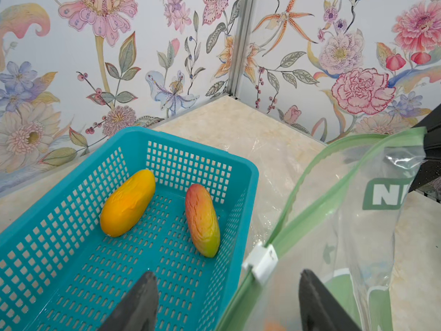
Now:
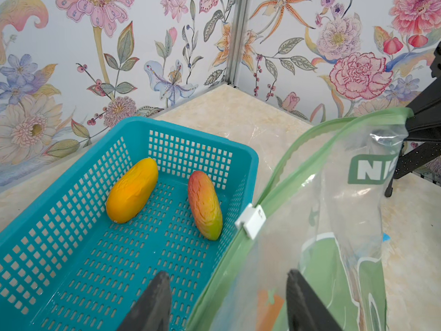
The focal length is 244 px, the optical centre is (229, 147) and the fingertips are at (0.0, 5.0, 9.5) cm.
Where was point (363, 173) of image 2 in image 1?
[379, 198]
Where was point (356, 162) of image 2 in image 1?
[372, 187]
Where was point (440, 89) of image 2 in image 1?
out of view
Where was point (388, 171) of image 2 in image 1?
[404, 195]
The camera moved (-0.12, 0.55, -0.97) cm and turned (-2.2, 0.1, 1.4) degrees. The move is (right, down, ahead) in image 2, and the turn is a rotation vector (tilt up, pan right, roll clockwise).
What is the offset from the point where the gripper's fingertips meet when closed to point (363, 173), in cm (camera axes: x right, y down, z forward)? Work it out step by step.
In image 1: (379, 198)
Lens distortion: small, but non-square pixels can throw off triangulation
Depth ≈ 19.4 cm
Right of the camera ≈ 10.6 cm
Down from the camera ≈ 1.9 cm
Offset = (right, down, depth) - fingertips = (10.6, 1.9, 19.4) - (0.0, 5.0, 9.5) = (10.6, -3.1, 9.9) cm
Would closing now pinch that exact spot? no
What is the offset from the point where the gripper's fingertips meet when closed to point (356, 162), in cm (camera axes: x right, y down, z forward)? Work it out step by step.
In image 1: (372, 187)
Lens distortion: small, but non-square pixels can throw off triangulation
Depth ≈ 18.9 cm
Right of the camera = (x - centre x) × depth / focal length = (356 - 229) × 18.9 / 244 = 9.8 cm
Down from the camera = (y - centre y) × depth / focal length = (162 - 147) × 18.9 / 244 = 1.2 cm
Offset = (right, down, depth) - fingertips = (9.8, 1.2, 18.9) - (0.0, 5.0, 9.5) = (9.8, -3.8, 9.4) cm
Would closing now pinch that exact spot? no
